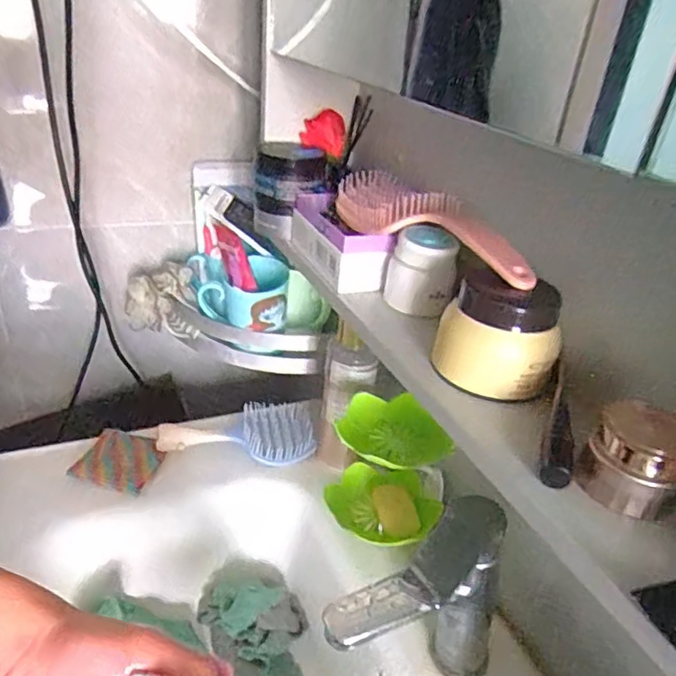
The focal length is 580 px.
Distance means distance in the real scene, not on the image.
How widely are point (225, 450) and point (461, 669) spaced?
34.8 cm

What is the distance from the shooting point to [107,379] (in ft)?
2.80

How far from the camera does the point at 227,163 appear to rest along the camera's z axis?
762 millimetres

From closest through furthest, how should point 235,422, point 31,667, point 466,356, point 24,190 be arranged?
point 31,667 → point 466,356 → point 235,422 → point 24,190

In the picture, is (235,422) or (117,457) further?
(235,422)

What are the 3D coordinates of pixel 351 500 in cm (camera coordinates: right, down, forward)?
(1.3, 16.7, 58.4)

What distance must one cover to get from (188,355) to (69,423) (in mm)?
202

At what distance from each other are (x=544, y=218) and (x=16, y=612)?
1.511 feet

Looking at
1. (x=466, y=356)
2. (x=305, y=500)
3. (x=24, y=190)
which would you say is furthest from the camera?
(x=24, y=190)

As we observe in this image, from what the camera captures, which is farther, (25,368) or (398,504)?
(25,368)

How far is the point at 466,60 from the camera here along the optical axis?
85.6 cm

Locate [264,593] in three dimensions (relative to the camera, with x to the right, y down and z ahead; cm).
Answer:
(-7.9, 27.4, 60.4)

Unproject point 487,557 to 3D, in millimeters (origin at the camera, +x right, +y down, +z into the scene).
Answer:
(103, 152, 395)

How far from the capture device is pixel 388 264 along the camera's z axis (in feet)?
1.60

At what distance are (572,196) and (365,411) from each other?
0.26 meters

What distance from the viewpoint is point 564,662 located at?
0.46m

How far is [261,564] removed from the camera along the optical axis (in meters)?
0.65

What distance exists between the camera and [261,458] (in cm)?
68.2

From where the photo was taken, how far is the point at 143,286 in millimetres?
742

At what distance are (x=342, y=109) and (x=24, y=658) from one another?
1.849 feet

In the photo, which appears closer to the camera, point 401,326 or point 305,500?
point 401,326

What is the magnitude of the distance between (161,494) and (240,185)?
1.311 feet

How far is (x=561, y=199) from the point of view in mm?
464
